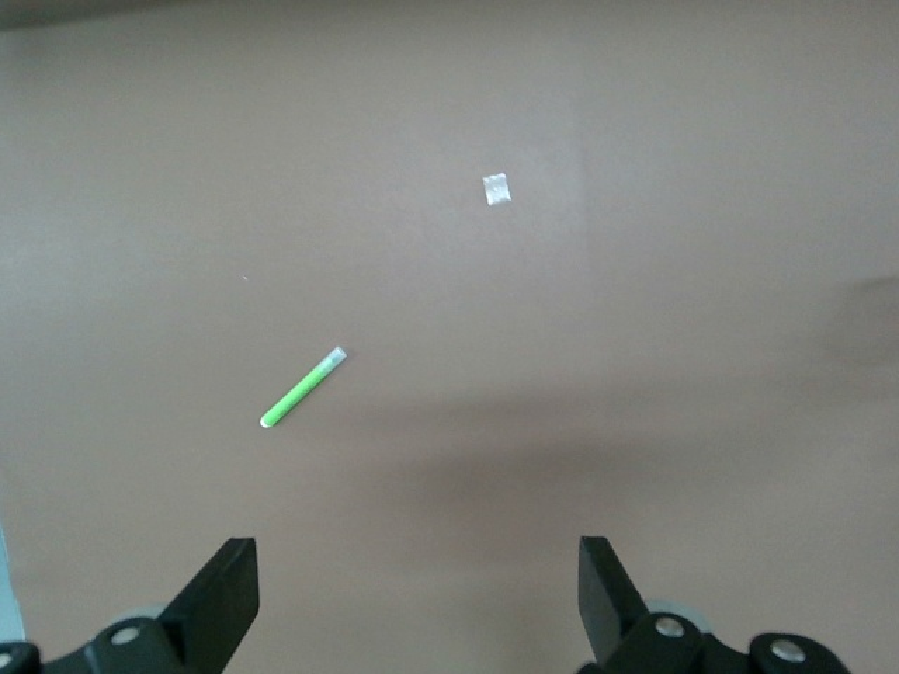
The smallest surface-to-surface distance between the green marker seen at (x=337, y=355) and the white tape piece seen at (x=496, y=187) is 23 centimetres.
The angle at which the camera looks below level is 81°.
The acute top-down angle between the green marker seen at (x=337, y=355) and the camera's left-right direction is 43°.
